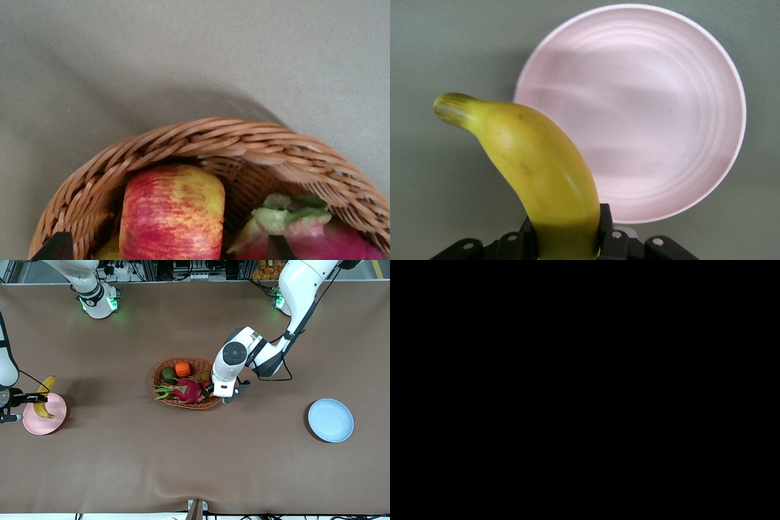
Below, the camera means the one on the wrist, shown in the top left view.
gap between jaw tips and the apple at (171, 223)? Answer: 1.6 cm.
